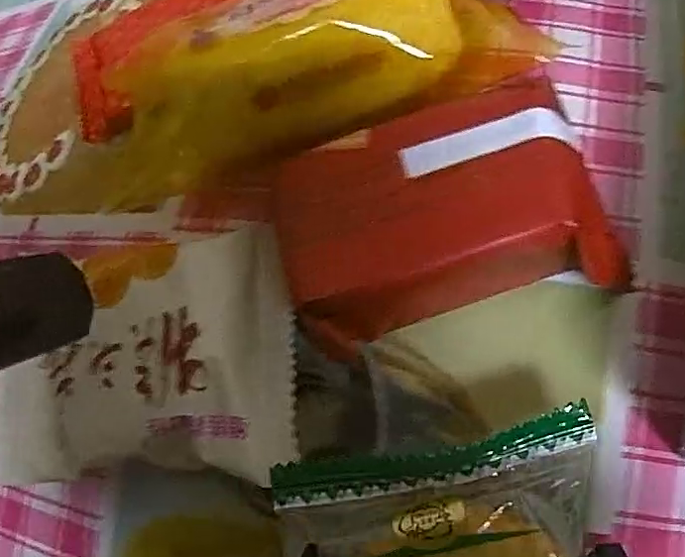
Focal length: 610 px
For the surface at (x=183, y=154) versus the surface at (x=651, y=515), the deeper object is the surface at (x=183, y=154).
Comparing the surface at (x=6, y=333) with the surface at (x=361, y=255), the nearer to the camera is the surface at (x=6, y=333).
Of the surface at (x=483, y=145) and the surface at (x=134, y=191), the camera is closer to the surface at (x=483, y=145).
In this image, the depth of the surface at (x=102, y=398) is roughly 0.13m.
